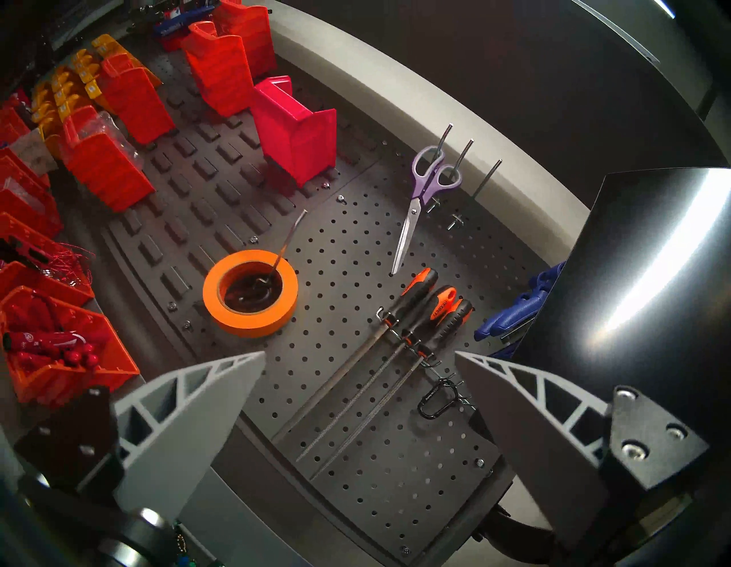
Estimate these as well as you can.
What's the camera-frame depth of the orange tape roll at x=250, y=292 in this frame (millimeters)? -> 362 mm
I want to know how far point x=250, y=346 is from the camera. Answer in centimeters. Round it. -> 37 cm
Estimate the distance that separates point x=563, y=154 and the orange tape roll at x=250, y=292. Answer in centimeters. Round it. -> 59 cm
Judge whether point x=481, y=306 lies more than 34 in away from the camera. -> no
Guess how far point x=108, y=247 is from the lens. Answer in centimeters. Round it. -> 39 cm
